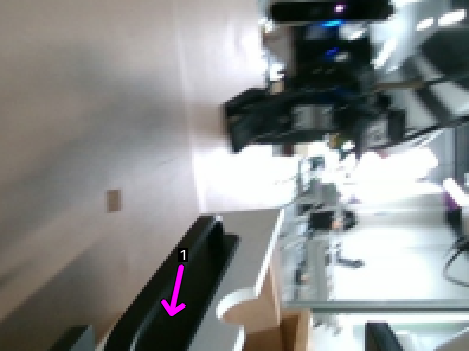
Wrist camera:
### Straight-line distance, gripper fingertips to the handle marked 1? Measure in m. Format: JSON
{"answer_m": 0.085}

